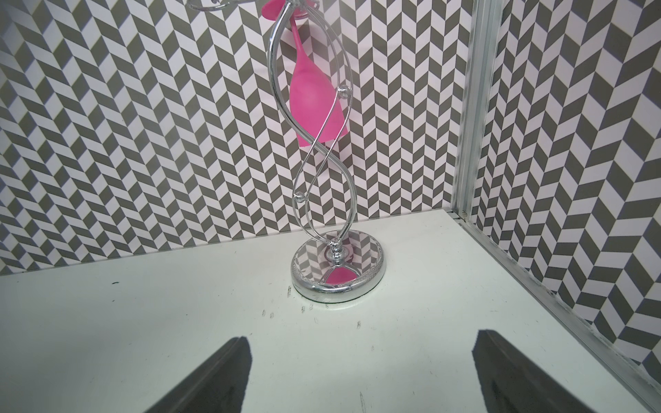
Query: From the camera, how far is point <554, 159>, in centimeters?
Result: 29.5
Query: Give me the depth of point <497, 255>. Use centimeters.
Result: 38.4
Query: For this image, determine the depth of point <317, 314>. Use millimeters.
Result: 295
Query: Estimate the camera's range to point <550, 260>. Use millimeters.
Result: 314
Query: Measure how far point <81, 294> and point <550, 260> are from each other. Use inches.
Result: 27.1
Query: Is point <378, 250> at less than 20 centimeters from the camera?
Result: No.
